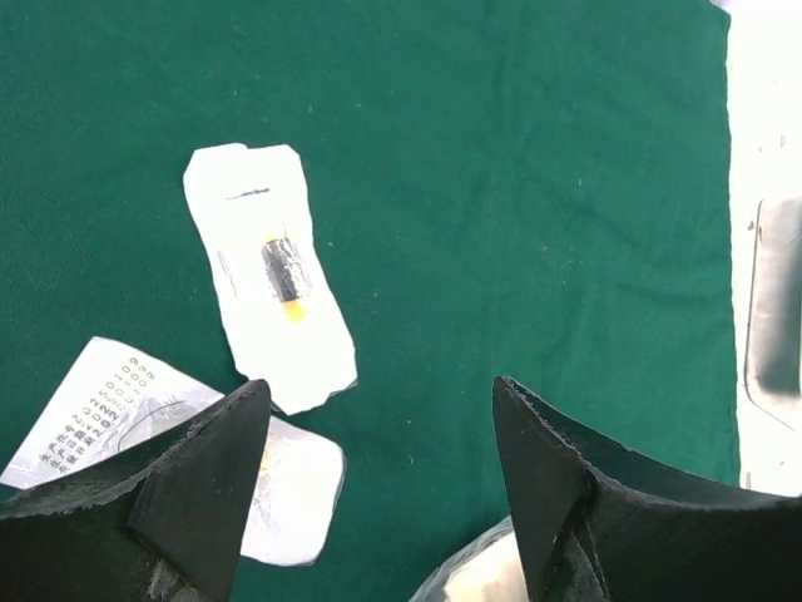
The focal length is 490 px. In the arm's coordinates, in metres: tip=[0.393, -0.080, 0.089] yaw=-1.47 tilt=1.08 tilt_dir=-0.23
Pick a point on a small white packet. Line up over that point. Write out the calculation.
Small white packet: at (285, 326)
Where the gripper would land: (299, 381)
Error right in the picture ≈ -0.007 m
Error up in the picture ≈ 0.023 m
Picture right, in the arm's axes = (cos(yaw), sin(yaw)) = (cos(-1.47), sin(-1.47)) = (0.101, -0.995)
Picture up, in the arm's axes = (-sin(yaw), cos(yaw)) = (0.995, 0.101)
Move = error right * picture right + error up * picture up = -0.007 * (0.101, -0.995) + 0.023 * (0.995, 0.101) = (0.022, 0.009) m
Target = tip + move = (0.393, -0.080) + (0.022, 0.009) = (0.415, -0.071) m
Distance to move = sqrt(0.022^2 + 0.009^2) = 0.024 m
Lined up before the move (within 0.02 m)? 0.024 >= 0.02, so no
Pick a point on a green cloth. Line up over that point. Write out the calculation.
Green cloth: at (516, 159)
Where the gripper would land: (299, 381)
Error right in the picture ≈ 0.135 m
Error up in the picture ≈ 0.134 m
Picture right, in the arm's axes = (cos(yaw), sin(yaw)) = (cos(-1.47), sin(-1.47)) = (0.101, -0.995)
Picture up, in the arm's axes = (-sin(yaw), cos(yaw)) = (0.995, 0.101)
Move = error right * picture right + error up * picture up = 0.135 * (0.101, -0.995) + 0.134 * (0.995, 0.101) = (0.147, -0.121) m
Target = tip + move = (0.393, -0.080) + (0.147, -0.121) = (0.540, -0.201) m
Distance to move = sqrt(0.147^2 + (-0.121)^2) = 0.190 m
Lined up before the move (within 0.02 m)? 0.190 >= 0.02, so no
